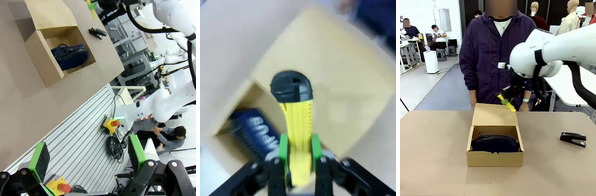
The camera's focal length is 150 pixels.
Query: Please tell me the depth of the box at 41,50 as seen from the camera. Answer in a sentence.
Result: I'd say 44 centimeters.
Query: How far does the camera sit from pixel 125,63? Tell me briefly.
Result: 266 centimeters, roughly.
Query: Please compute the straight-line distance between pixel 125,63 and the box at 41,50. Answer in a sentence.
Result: They're about 238 centimeters apart.
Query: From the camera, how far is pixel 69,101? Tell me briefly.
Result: Depth: 57 centimeters.
